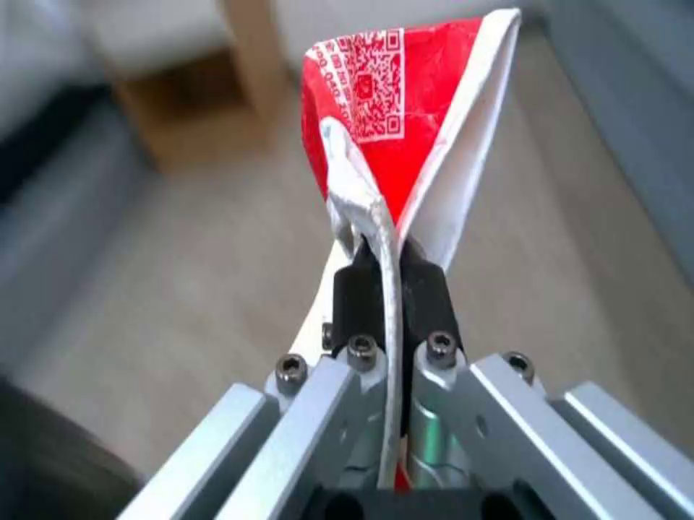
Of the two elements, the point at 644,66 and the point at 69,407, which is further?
the point at 69,407

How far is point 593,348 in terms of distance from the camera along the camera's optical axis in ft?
1.651

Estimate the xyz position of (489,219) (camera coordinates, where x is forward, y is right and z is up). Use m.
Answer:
(0.702, 0.283, 0.063)

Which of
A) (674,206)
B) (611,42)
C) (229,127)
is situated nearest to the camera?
(674,206)

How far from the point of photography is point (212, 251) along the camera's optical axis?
862 millimetres

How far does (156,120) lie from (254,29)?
39.7cm

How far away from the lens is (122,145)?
3.323ft

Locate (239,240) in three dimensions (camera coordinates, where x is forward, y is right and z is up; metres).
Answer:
(0.863, -0.266, 0.039)

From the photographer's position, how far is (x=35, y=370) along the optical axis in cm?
76.0

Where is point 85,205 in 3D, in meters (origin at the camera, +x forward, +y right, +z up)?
(0.875, -0.658, 0.105)

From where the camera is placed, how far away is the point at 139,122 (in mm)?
1048

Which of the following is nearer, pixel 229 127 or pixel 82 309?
pixel 82 309

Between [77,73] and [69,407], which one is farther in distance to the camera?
[77,73]

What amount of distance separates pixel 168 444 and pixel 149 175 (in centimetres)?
75.6

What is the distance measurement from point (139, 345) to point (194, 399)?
0.205 metres

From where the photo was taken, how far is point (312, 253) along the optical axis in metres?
0.771

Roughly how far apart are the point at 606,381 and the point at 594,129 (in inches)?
19.61

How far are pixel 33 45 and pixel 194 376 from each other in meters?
0.675

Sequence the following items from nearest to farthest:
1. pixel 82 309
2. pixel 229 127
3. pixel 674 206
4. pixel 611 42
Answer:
1. pixel 674 206
2. pixel 611 42
3. pixel 82 309
4. pixel 229 127

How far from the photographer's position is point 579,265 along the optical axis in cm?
58.9

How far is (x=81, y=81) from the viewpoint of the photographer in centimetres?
94.1

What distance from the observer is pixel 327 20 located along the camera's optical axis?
3.766 feet

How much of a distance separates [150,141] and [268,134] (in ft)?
1.257
